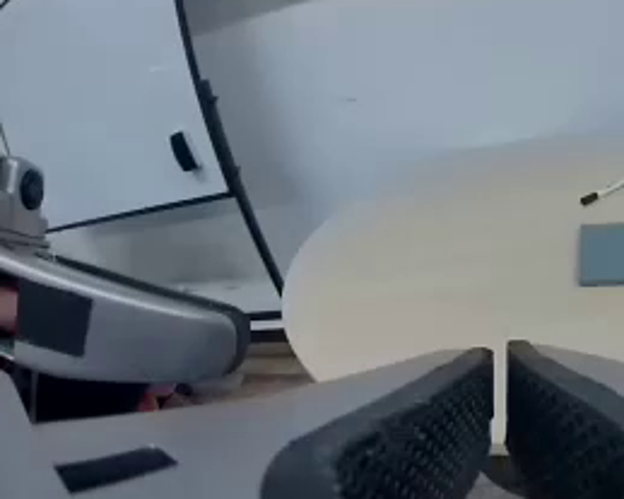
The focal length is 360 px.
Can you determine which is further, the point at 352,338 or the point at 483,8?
the point at 483,8

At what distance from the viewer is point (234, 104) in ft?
4.583

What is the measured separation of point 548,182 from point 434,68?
22.68 inches

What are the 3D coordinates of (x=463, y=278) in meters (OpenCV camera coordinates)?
(0.247, 0.057, 0.593)

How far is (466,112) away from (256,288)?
124.3 cm

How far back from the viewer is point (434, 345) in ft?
1.639

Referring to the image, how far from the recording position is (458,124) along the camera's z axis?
1125mm

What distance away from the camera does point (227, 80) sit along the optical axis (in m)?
1.359

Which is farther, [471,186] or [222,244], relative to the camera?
[222,244]

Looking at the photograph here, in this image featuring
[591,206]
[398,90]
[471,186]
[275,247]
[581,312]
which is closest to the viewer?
[581,312]

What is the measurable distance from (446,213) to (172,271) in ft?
5.215

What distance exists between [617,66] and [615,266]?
92.3 centimetres

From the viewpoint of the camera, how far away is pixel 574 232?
548mm

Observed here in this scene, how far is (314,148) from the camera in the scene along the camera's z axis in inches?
53.71

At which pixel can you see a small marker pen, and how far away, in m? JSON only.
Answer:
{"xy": [603, 191], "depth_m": 0.589}

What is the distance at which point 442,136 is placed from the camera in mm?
1169

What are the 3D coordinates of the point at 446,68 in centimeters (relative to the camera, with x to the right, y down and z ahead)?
(40.2, -58.9, 104.7)

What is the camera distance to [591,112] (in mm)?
921

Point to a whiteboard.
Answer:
(83,87)
